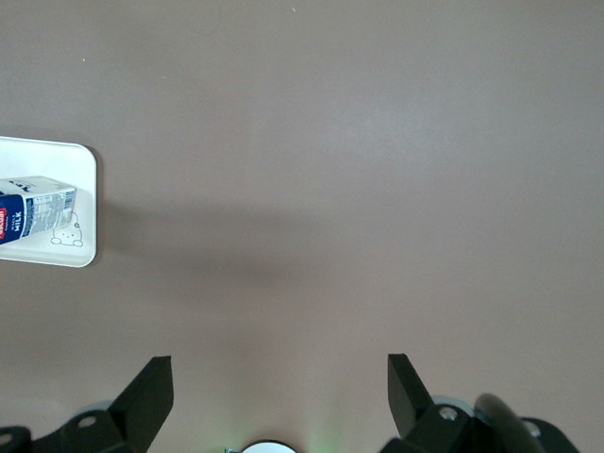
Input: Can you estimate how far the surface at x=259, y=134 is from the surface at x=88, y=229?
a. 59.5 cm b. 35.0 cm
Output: b
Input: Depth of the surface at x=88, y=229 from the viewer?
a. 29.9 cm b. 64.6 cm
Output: b
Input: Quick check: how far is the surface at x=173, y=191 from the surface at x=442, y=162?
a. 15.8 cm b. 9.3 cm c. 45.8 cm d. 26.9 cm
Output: c
